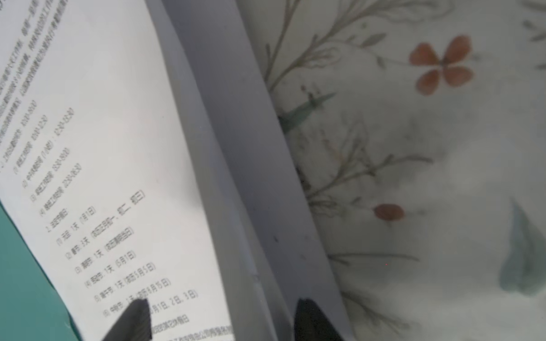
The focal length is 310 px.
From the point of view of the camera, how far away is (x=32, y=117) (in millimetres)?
136

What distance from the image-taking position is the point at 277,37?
0.094 meters

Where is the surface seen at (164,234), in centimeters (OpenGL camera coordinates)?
(-4.9, -2.7, -13.4)

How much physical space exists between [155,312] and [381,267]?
0.376 ft

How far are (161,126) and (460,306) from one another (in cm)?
11.2

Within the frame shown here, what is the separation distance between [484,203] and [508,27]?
0.042 m

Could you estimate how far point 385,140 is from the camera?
9.6 cm

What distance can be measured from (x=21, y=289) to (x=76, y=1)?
208mm

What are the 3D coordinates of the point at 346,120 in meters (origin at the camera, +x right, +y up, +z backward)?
(0.021, 0.015, -0.097)

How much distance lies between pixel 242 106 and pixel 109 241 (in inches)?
4.04

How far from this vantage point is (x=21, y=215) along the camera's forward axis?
0.174 metres

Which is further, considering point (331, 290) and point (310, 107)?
point (331, 290)

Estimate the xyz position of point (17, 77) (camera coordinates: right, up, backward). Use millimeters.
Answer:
(-127, 43, -130)

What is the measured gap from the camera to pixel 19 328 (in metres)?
0.227

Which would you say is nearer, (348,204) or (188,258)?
(348,204)

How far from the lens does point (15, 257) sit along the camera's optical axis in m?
0.194

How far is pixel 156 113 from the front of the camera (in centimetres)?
10.9

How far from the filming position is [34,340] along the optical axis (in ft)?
0.729

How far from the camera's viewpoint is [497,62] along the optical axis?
0.269 feet

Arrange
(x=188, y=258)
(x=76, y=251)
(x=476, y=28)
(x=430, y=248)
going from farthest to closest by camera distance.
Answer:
(x=76, y=251) > (x=188, y=258) > (x=430, y=248) > (x=476, y=28)

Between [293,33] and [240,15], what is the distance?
0.018m

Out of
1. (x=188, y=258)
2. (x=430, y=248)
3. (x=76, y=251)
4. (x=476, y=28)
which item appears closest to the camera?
(x=476, y=28)
